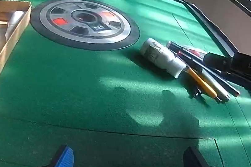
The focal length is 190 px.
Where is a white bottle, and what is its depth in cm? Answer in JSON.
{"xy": [162, 57], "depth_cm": 30.3}
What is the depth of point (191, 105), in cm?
28.6
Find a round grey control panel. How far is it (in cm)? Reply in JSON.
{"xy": [85, 24], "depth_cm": 34.4}
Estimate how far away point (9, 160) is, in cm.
14.7
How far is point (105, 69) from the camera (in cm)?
27.7
